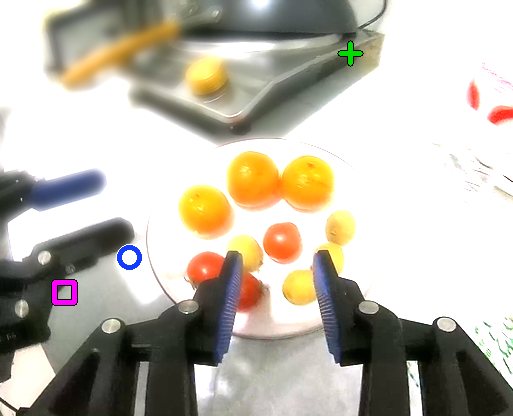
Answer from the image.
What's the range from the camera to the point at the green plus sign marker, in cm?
37.4
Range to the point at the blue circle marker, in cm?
20.4
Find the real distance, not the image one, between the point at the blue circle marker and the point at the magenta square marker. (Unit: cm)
7.6
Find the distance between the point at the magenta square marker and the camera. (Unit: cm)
17.9
